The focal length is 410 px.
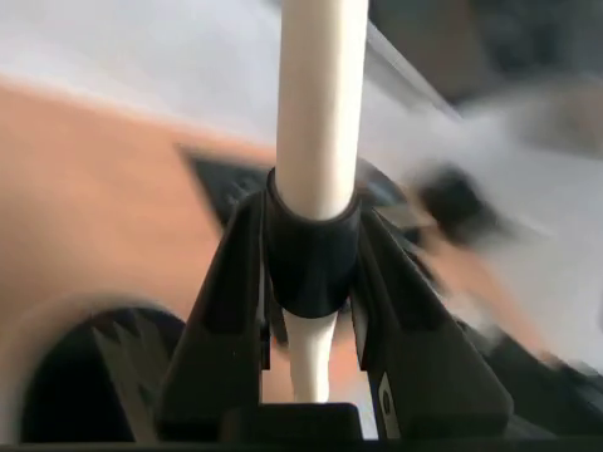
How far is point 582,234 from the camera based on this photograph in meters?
1.664

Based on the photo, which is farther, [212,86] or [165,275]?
[212,86]

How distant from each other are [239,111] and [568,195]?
1.445 m

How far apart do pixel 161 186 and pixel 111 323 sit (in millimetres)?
469

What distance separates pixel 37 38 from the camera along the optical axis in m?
0.546

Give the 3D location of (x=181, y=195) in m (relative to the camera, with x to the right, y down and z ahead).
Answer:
(-0.209, -0.055, 0.699)

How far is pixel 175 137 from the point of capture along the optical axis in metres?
0.789

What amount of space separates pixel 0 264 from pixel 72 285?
0.248 ft

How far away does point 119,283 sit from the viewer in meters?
0.500

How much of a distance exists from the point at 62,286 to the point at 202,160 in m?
0.435

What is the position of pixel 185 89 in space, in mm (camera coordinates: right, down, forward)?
(-231, -272, 794)

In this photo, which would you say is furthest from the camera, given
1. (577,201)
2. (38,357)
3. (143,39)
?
(577,201)

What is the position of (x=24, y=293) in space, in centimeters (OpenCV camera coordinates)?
(-28.8, 7.0, 40.0)

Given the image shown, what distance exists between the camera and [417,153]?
1.292 meters

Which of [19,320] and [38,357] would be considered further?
[19,320]

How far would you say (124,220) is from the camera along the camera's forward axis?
0.568 m

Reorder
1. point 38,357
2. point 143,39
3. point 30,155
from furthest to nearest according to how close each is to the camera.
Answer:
point 143,39 → point 30,155 → point 38,357

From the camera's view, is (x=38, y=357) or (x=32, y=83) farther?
(x=32, y=83)

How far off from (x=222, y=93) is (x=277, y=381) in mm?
590

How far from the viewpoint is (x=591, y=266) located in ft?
5.411

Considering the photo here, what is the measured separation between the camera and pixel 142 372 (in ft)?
0.771

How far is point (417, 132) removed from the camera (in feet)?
4.033

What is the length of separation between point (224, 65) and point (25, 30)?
35.1 cm
